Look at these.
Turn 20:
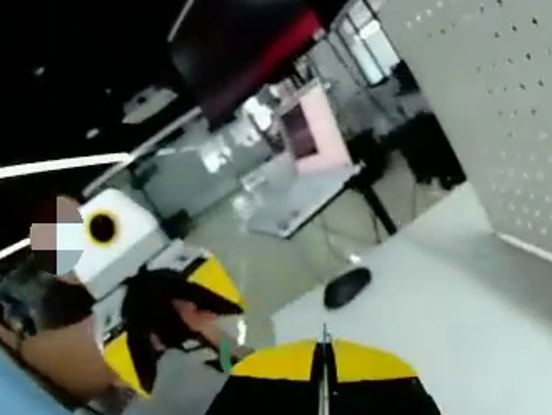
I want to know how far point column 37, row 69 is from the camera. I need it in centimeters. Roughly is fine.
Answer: The camera is 249 centimetres from point column 37, row 69.
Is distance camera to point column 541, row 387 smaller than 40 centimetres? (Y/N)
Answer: Y
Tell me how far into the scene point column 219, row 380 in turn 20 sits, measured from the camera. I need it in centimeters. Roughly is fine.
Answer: I'd estimate 43 centimetres.
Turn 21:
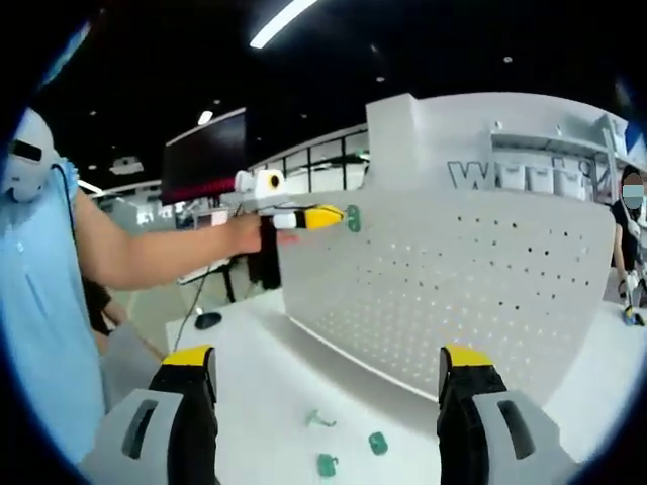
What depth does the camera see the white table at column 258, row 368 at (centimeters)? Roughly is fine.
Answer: Its depth is about 42 centimetres.
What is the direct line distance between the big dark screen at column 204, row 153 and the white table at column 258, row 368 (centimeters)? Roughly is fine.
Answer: Estimated: 84 centimetres.
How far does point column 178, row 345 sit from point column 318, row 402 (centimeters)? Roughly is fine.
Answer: I'd say 43 centimetres.
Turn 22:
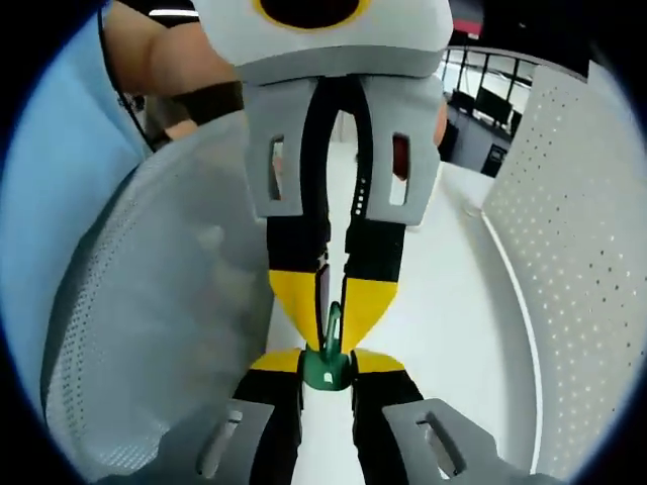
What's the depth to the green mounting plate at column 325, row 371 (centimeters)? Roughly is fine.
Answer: Estimated at 9 centimetres.
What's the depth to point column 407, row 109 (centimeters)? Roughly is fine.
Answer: It's roughly 6 centimetres from the lens.
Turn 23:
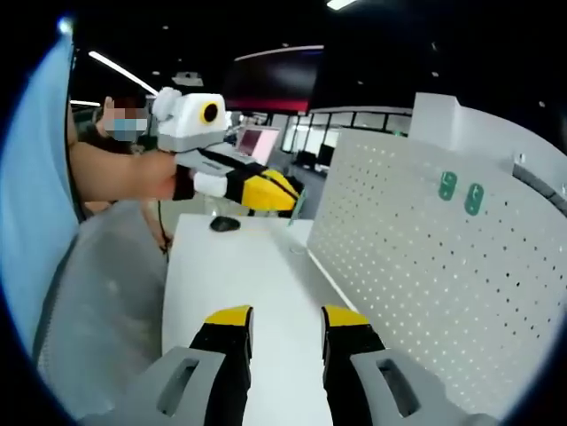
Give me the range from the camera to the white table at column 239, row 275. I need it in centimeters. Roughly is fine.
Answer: Close to 40 centimetres.
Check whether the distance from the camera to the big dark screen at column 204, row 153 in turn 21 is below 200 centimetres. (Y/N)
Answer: Y
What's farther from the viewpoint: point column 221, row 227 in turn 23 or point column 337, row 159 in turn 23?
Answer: It would be point column 221, row 227 in turn 23.
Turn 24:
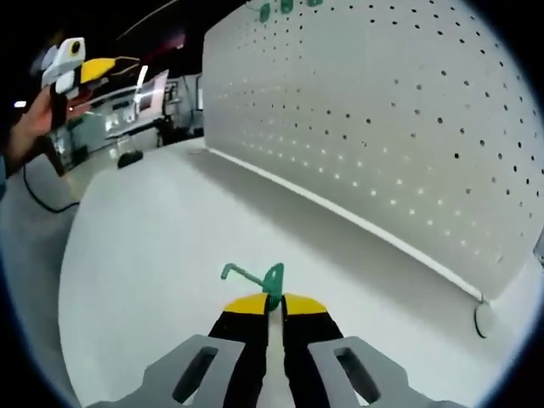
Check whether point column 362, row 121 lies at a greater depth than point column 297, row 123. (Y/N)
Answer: N
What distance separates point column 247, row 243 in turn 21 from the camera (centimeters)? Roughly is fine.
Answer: Depth: 35 centimetres.
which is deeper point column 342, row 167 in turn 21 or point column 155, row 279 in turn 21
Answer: My answer is point column 342, row 167 in turn 21.
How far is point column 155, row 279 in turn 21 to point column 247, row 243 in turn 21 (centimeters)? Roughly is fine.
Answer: Best guess: 18 centimetres.
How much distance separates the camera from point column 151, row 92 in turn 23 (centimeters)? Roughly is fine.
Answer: It's about 312 centimetres away.
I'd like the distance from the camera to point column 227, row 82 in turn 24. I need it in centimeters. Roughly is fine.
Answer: Its depth is about 30 centimetres.
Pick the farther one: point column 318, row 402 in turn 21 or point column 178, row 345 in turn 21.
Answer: Point column 178, row 345 in turn 21, by depth.
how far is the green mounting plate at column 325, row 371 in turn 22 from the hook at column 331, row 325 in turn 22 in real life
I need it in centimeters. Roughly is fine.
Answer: They're about 3 centimetres apart.
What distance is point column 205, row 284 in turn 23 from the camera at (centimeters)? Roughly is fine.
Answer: 35 centimetres, roughly.
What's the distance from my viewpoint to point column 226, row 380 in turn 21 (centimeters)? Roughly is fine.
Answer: I'd estimate 37 centimetres.
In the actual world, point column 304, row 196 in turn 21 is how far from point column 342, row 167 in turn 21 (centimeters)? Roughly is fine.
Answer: Best guess: 389 centimetres.
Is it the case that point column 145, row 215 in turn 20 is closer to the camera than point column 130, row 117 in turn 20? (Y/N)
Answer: Y
